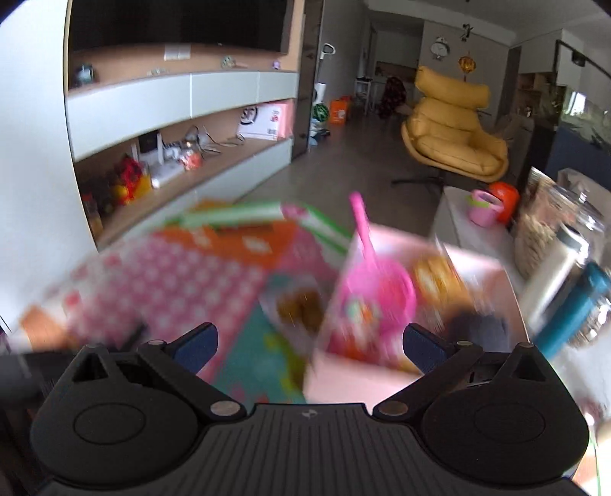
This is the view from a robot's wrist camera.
depth of point (517,63) (centimeters): 295.6
point (193,55) z-depth (centimeters): 105.6
point (110,255) vs point (247,314) closest: point (247,314)
viewer distance to point (414,333) (centimeters): 11.2
point (284,89) distance from viewpoint (centimeters): 173.9
straight-line distance point (110,255) to point (414,333) (centimeters): 42.3
distance camera to point (249,197) (centimeters): 170.4
